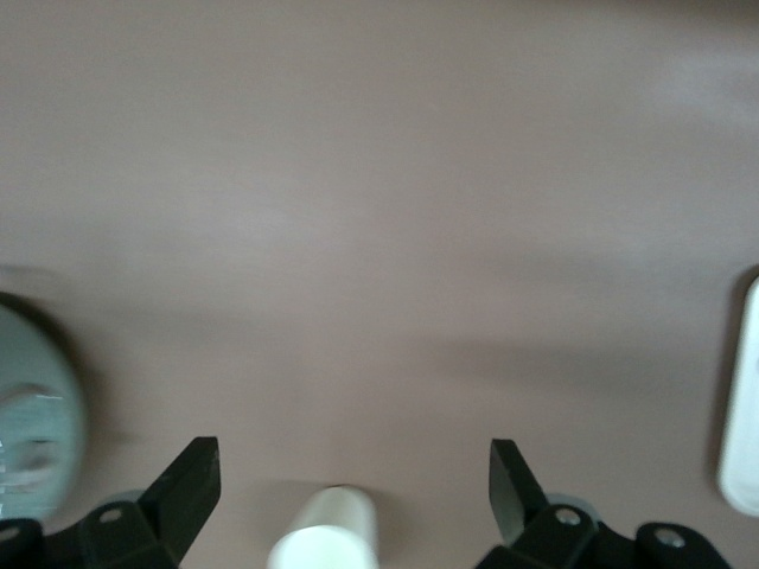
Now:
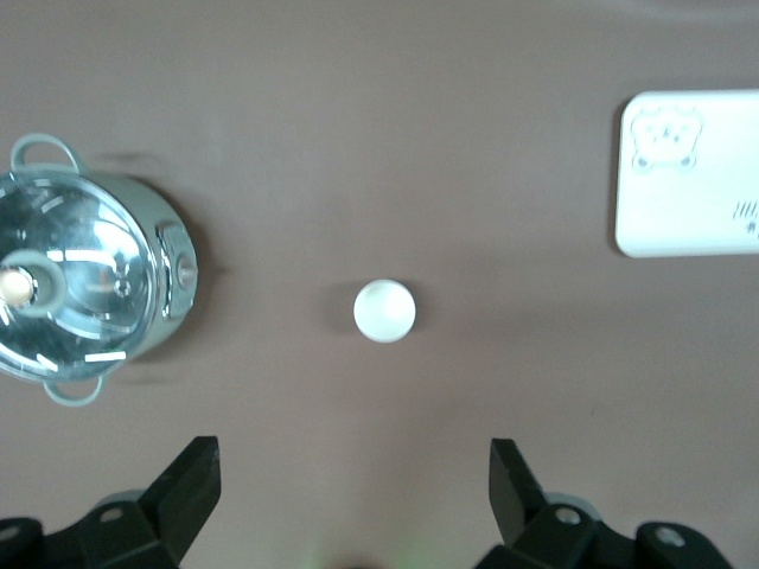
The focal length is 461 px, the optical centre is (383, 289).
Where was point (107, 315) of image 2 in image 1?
out of view
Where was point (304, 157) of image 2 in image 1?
[249, 297]
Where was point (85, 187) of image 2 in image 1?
out of view
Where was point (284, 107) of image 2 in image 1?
[228, 225]
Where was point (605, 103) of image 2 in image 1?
[723, 265]
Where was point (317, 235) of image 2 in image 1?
[257, 409]
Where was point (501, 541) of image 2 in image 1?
on the gripper
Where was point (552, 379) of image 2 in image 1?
out of view
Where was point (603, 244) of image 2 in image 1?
[697, 480]
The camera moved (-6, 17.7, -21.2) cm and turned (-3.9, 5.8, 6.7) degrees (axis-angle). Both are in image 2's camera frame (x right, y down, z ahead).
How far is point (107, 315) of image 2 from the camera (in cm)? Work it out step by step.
Same point in image 1: out of view, so can't triangulate
Estimated depth ≈ 57.6 cm
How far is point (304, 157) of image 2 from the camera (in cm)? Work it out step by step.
Same point in image 1: (249, 297)
Lens distortion: small
Without the rotation = (249, 297) rotated by (3.9, -5.8, -6.7) degrees = (197, 284)
Shift in y = 284 − 157 = 127 px
Pixels from centre = 284 − 289 = -5 px
Depth = (focal length × move down − pixels from centre × move ahead) ÷ shift = (461 × 17.7 − (-5) × (-21.2)) ÷ 127 = (8159.7 − 106) ÷ 127 = 8053.7 ÷ 127 = 63.4 cm
